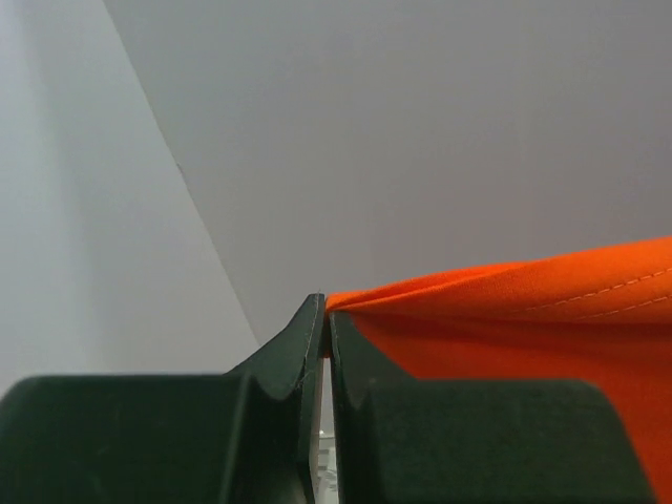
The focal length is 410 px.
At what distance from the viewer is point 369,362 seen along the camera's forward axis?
86 mm

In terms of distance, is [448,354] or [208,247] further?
[208,247]

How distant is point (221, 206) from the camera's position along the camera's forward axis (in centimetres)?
52.1

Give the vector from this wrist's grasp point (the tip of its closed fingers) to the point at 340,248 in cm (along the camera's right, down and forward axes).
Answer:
(1.8, -2.8, 38.3)

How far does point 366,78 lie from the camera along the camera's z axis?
1.410 feet

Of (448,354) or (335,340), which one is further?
(448,354)

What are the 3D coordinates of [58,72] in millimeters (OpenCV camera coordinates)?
(-230, -156, 347)

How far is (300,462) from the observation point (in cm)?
6.1

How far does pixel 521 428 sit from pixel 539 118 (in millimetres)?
474

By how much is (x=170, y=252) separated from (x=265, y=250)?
135 millimetres

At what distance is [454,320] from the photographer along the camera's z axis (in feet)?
0.442

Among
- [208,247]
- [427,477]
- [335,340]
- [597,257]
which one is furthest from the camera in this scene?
[208,247]

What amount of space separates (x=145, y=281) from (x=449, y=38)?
1.244ft

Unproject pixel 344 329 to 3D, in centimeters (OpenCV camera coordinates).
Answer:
(0.4, 1.9, 10.8)

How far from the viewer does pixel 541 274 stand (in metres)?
0.124

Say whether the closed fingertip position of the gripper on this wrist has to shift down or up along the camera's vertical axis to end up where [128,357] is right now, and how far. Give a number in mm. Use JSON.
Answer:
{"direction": "down", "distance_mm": 69}

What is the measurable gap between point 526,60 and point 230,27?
30.2 centimetres

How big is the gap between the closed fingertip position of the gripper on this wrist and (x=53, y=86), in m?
0.337

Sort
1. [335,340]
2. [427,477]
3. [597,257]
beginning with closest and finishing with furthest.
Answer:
[427,477], [335,340], [597,257]

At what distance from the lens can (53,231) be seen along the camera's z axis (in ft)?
1.003

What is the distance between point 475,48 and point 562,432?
0.453m

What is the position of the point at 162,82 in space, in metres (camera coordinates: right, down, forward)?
(-0.185, -0.194, 0.456)

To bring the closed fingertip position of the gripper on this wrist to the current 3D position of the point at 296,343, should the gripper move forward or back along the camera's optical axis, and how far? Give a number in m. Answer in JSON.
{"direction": "back", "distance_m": 0.052}

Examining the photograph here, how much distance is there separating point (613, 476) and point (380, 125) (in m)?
0.453

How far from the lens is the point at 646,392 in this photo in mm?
140

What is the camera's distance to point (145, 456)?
0.096 feet

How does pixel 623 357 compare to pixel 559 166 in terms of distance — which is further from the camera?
pixel 559 166
